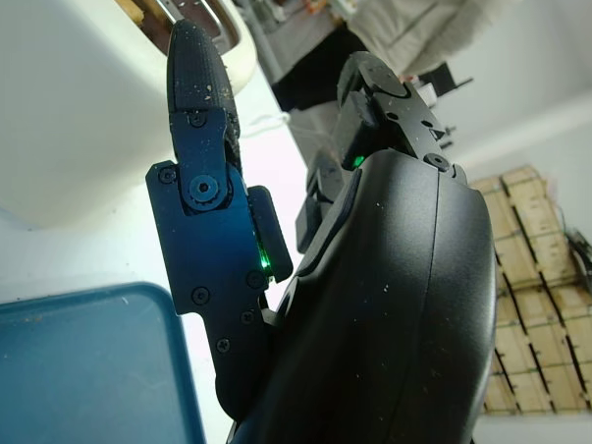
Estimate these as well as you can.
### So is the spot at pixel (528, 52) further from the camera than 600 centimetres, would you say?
no

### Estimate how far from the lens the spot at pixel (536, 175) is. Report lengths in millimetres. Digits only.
2871

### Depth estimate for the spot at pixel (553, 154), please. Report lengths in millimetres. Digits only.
2905

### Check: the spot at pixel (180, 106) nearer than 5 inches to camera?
yes

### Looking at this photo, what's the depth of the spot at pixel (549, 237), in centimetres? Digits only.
279.0

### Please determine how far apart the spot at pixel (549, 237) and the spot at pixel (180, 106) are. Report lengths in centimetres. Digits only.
360.8

